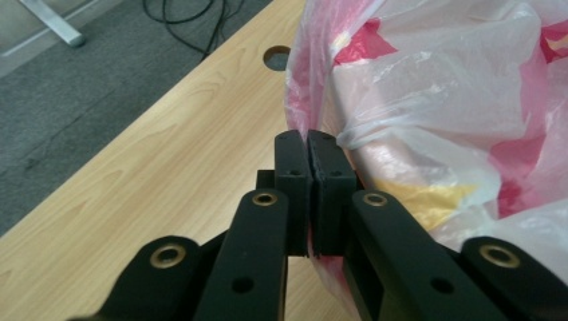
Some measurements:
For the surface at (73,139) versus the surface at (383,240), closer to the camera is the surface at (383,240).
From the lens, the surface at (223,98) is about 392 mm away.
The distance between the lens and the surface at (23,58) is 1192 mm.
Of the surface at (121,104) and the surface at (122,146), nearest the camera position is the surface at (122,146).
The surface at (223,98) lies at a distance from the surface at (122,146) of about 140 mm.
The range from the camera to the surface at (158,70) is 1178 mm.
